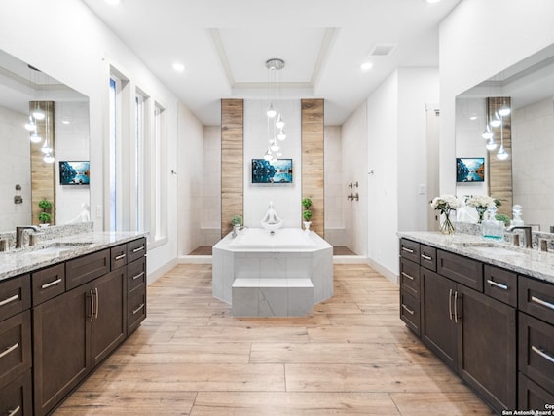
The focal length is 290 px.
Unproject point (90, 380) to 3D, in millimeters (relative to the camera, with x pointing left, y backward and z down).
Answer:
(1211, -1890, 1116)

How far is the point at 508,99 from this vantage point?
214 centimetres

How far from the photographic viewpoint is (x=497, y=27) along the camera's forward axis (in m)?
2.25

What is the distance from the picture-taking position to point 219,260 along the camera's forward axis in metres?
3.43

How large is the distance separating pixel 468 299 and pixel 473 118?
1588 millimetres

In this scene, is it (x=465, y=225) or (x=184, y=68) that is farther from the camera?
(x=184, y=68)

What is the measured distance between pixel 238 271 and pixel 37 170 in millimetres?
1955

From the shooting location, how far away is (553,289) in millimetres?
1195

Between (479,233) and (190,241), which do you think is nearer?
(479,233)

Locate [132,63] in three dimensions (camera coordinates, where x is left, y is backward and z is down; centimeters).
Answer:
(176, -357, -176)

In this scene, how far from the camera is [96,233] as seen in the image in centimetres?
262

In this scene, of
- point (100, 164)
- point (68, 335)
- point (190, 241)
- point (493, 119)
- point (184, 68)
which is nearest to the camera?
point (68, 335)

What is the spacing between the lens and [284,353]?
224 cm

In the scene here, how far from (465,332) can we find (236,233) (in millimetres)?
3461

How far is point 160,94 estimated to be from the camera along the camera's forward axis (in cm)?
441

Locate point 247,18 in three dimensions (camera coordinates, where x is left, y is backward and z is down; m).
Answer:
(0.30, -2.99, -1.92)

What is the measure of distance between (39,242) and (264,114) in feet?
13.5

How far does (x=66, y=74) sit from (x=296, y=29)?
2454 mm

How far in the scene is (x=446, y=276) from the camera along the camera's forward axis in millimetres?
1932

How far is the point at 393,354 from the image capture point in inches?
87.6

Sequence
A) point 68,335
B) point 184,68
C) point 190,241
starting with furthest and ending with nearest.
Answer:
point 190,241 → point 184,68 → point 68,335

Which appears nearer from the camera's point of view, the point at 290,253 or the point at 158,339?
the point at 158,339

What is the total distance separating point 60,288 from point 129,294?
0.80 metres
